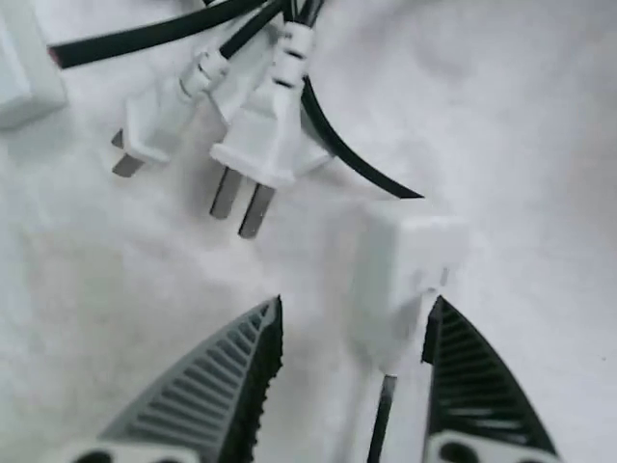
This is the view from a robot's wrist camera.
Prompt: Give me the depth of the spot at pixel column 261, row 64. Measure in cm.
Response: The spot at pixel column 261, row 64 lies at roughly 12.8 cm from the camera.

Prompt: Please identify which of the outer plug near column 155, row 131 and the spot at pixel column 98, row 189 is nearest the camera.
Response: Between the outer plug near column 155, row 131 and the spot at pixel column 98, row 189, the one that comes first in depth is the outer plug near column 155, row 131.

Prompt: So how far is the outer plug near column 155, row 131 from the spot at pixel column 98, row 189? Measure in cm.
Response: From the outer plug near column 155, row 131 to the spot at pixel column 98, row 189 it is 4.8 cm.

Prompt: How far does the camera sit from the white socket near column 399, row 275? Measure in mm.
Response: The camera sees the white socket near column 399, row 275 at a depth of 136 mm.

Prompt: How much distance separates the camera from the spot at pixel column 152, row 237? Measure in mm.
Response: The estimated depth of the spot at pixel column 152, row 237 from the camera is 155 mm.

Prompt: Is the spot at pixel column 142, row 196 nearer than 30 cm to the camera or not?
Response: yes

